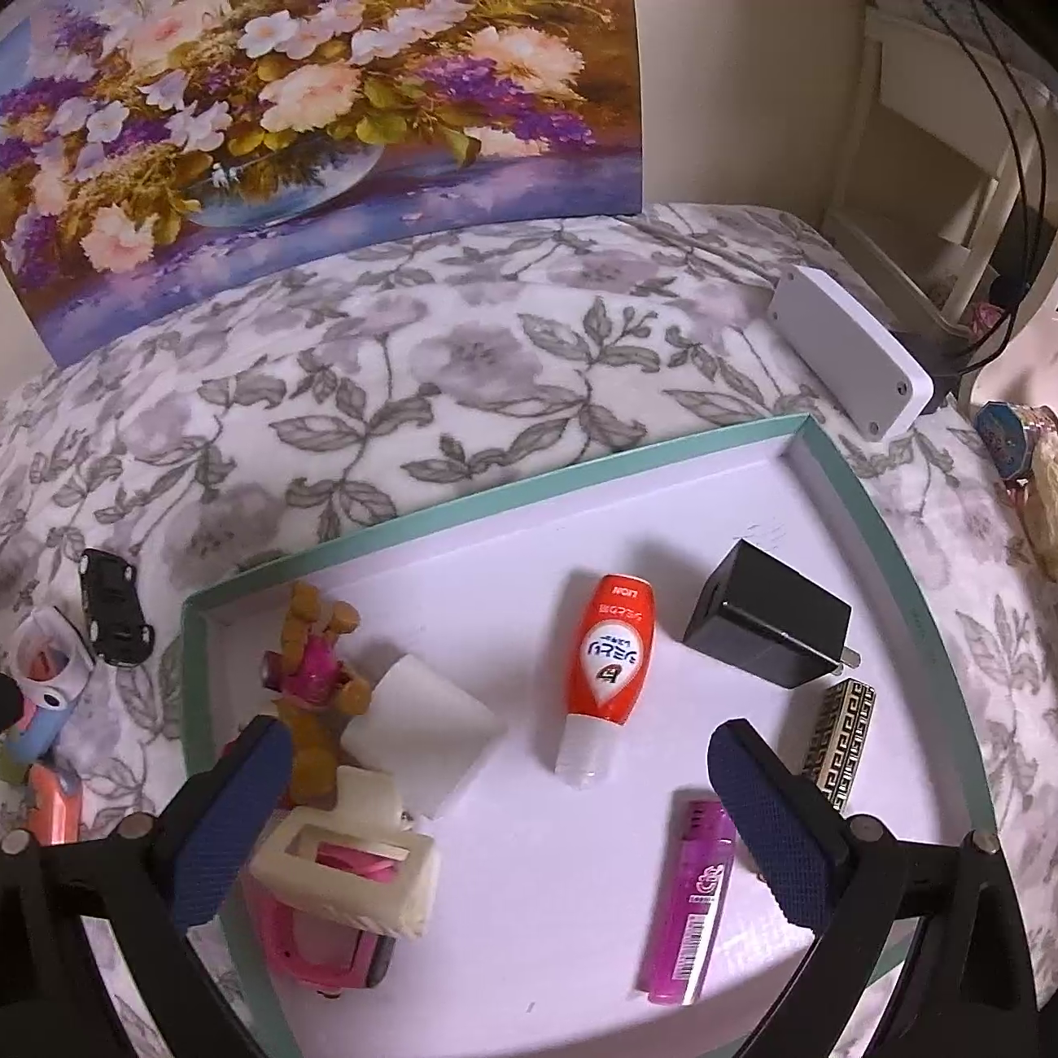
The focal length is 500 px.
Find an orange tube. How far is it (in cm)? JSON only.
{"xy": [614, 652], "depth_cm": 16.6}
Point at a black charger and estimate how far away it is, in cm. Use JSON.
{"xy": [764, 623], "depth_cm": 14.5}
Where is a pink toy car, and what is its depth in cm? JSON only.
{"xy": [316, 945], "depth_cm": 14.6}
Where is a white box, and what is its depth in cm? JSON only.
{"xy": [854, 359], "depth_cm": 20.9}
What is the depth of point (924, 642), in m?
0.15
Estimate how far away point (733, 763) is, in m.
0.09
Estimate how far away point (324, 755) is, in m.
0.15
